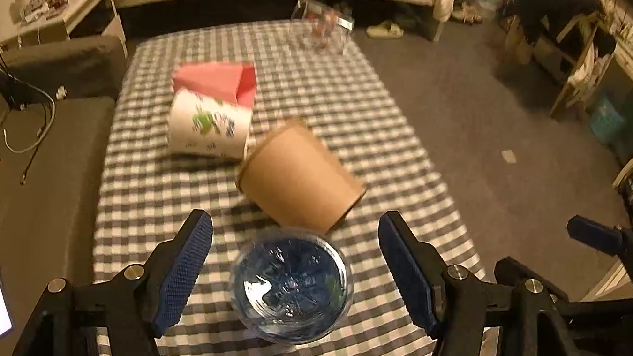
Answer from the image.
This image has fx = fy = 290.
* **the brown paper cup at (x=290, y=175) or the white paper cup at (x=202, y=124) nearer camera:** The brown paper cup.
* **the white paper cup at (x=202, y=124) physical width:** 2.3 in.
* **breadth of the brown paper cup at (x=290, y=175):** 3.5 in.
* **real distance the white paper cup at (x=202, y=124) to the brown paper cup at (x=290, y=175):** 4.3 in.
